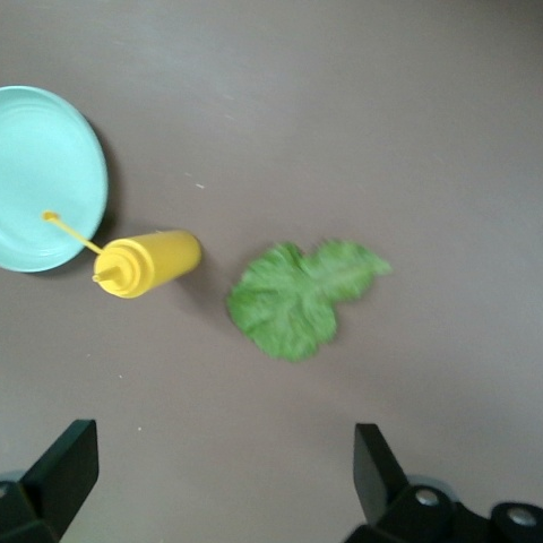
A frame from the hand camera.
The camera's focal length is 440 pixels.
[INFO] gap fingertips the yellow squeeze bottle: 7.9 in
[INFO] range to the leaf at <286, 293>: 18.0 in
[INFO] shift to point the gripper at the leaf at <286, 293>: 1.7 in to the right; 0.2 in up
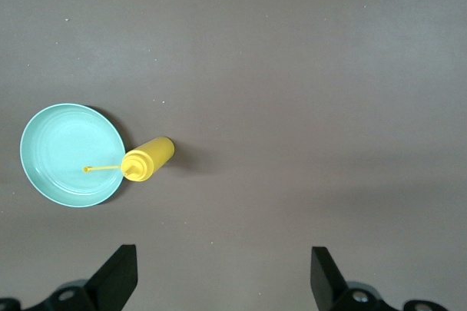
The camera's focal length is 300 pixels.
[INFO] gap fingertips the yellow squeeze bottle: 11.6 in
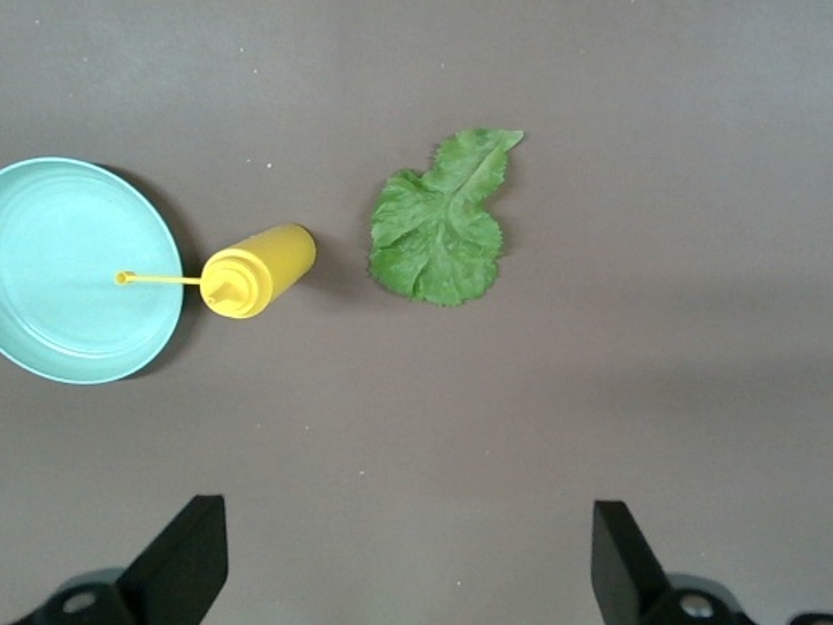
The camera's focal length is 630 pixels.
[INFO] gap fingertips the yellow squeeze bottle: 10.9 in
